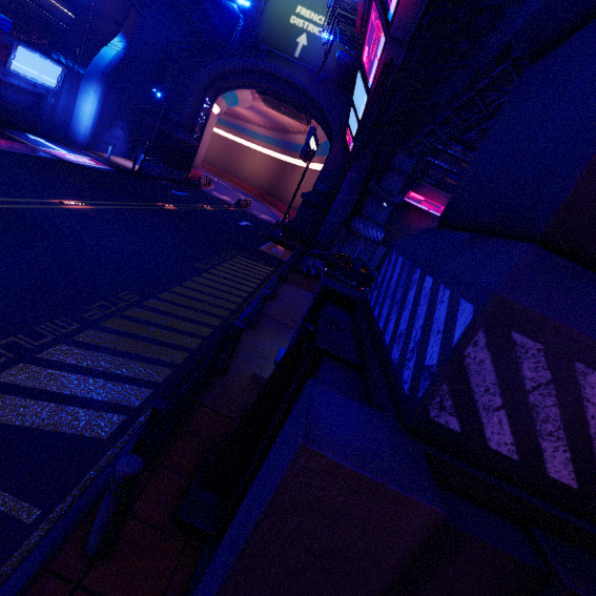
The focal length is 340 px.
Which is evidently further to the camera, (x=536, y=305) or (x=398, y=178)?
(x=398, y=178)

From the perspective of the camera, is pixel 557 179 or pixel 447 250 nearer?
pixel 557 179

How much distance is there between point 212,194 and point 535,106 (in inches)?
1340

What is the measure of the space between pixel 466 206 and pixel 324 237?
79.4 feet

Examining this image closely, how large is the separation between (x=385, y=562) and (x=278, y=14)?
110ft

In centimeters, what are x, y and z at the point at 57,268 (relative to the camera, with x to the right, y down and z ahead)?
(-563, -70, 769)

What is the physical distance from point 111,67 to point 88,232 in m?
19.6

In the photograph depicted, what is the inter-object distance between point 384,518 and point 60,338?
607 centimetres

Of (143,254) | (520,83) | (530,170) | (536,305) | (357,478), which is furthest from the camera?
(143,254)

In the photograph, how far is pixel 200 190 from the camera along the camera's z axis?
33132mm

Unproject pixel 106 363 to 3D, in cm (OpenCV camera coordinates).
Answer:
(-326, 110, 567)

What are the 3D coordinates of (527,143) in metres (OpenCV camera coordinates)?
(1.88, -1.28, 2.79)

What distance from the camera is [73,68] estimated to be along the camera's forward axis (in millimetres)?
22993

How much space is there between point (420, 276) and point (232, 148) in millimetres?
70827

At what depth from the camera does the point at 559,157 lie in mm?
2254

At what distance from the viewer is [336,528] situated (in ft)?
5.38

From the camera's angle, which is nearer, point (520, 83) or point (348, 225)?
point (520, 83)

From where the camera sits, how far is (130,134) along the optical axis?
2810cm

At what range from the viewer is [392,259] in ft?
14.1

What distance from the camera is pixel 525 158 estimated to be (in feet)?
8.88

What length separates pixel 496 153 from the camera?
330 centimetres

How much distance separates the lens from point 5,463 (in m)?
3.62

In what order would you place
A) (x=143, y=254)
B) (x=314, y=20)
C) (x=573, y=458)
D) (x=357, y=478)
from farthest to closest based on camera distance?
1. (x=314, y=20)
2. (x=143, y=254)
3. (x=573, y=458)
4. (x=357, y=478)
